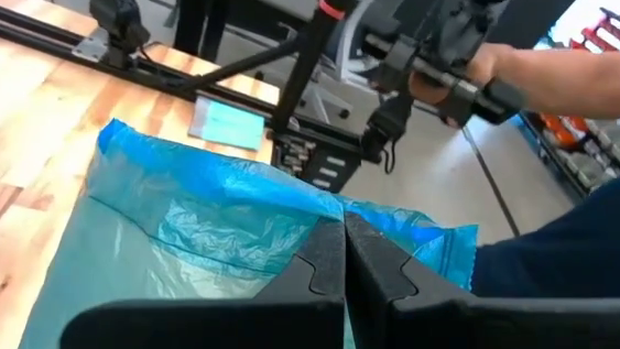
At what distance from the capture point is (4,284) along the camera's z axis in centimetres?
43.5

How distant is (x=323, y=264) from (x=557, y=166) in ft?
12.187

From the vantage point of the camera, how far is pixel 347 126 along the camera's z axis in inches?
91.08

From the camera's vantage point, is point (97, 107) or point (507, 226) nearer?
point (97, 107)

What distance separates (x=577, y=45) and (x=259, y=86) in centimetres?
357.3

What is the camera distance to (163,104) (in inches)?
29.53

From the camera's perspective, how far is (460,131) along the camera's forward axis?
3.007 meters

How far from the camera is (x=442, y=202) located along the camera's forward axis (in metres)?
2.208

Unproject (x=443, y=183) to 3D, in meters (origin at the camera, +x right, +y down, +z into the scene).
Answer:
(0.881, 0.058, 2.359)

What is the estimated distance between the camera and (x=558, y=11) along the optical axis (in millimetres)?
2294

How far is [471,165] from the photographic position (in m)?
2.678

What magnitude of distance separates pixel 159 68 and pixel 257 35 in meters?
1.947

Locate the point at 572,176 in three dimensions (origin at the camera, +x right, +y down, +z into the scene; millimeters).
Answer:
(2169, 18, 2922)

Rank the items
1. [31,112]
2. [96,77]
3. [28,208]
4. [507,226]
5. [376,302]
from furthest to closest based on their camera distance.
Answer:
[507,226]
[96,77]
[31,112]
[28,208]
[376,302]

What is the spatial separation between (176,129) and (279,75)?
1760mm

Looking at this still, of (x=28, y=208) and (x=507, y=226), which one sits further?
(x=507, y=226)

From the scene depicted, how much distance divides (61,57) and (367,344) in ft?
2.840

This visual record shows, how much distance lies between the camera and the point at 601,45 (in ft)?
9.856

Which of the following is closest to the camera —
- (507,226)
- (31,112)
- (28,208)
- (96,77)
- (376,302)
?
(376,302)

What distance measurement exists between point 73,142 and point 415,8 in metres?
2.405

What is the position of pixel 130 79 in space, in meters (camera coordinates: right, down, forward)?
(-0.379, -0.200, 0.748)

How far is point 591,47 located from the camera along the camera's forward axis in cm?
310.1

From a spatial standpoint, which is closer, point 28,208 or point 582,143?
point 28,208
